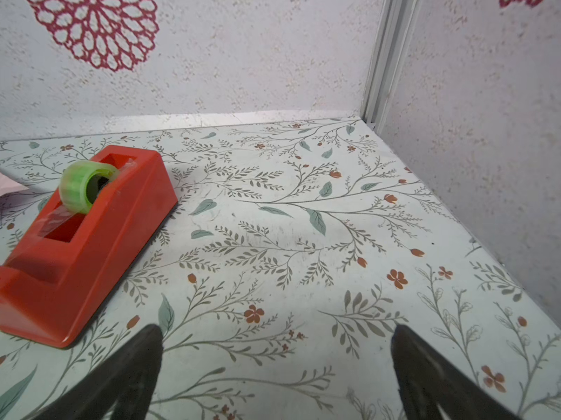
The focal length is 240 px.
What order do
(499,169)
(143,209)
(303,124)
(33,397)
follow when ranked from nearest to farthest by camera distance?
(33,397) → (143,209) → (499,169) → (303,124)

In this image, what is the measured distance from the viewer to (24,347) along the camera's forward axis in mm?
167

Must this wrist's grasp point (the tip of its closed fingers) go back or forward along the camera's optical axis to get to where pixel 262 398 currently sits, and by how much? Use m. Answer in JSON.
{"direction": "forward", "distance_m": 0.056}

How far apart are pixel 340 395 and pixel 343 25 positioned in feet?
1.576

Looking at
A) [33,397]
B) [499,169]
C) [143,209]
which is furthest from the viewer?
[499,169]

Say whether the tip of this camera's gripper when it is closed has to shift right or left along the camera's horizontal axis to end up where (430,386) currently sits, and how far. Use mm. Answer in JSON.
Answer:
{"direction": "right", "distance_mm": 48}

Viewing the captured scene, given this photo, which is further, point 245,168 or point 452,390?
point 245,168

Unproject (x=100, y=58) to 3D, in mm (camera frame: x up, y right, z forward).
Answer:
(231, -293, 373)

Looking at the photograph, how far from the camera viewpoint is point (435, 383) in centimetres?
7.1

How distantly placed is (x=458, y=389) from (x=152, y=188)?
24.2 centimetres

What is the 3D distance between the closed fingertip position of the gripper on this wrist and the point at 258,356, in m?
0.088

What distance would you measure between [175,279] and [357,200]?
0.211 m

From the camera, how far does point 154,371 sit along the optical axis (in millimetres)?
90

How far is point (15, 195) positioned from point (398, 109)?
1.907ft

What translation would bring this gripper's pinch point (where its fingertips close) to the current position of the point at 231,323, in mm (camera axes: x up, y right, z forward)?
(-34, -36, 88)

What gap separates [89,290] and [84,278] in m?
0.011

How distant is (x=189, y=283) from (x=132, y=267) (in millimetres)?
58

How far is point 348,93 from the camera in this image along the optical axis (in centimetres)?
47.1

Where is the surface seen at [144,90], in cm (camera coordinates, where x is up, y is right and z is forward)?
(20.1, -24.4, 41.2)

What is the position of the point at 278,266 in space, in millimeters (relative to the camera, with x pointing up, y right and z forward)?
(-48, -2, 219)

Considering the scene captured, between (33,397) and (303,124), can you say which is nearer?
(33,397)

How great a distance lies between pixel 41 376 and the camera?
15.6cm

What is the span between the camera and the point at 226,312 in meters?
0.189

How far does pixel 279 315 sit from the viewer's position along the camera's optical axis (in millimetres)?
188

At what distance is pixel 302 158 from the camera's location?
348 millimetres

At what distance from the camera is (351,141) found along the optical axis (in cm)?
38.2
